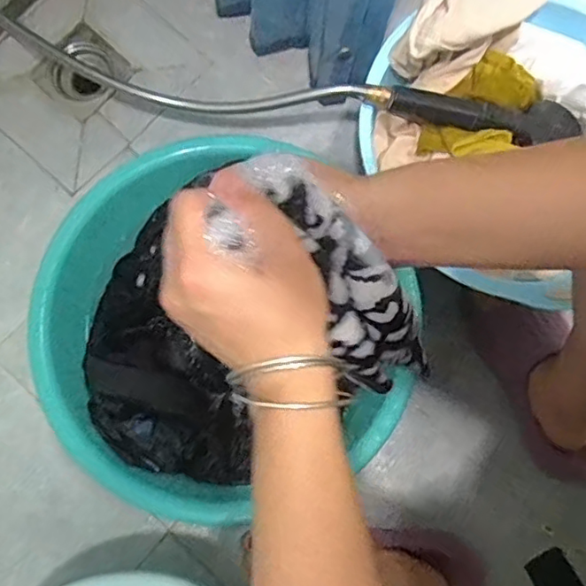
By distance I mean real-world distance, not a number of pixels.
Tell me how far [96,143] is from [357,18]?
0.372 metres

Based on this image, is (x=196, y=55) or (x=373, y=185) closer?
(x=373, y=185)

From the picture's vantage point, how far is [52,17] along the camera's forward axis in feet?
2.613

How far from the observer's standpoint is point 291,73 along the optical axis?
79.3 centimetres

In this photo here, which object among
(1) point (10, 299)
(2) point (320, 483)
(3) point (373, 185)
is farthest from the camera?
(1) point (10, 299)

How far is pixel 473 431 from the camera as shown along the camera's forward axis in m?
0.694

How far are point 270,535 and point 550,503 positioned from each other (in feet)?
1.807

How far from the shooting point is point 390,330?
0.320 metres

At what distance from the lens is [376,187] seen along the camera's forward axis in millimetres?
296

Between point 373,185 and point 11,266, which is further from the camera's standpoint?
point 11,266

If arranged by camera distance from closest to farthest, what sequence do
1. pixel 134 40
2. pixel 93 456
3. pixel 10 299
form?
pixel 93 456
pixel 10 299
pixel 134 40

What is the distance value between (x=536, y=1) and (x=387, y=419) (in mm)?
482

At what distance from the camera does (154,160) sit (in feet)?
2.003

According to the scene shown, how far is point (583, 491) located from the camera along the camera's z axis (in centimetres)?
69.2

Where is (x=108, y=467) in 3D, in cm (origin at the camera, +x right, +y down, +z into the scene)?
(-17.5, 16.6, 55.4)

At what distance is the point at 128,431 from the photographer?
58.3 centimetres

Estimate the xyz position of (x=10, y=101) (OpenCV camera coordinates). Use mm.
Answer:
(-372, -252, 767)

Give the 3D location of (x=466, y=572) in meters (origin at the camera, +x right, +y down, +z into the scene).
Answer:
(0.188, 0.303, 0.632)

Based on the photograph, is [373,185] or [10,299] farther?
[10,299]

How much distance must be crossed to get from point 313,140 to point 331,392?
1.753 ft

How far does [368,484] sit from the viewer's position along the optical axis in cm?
68.0

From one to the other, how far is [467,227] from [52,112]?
2.160ft

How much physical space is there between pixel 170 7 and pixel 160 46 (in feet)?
0.184
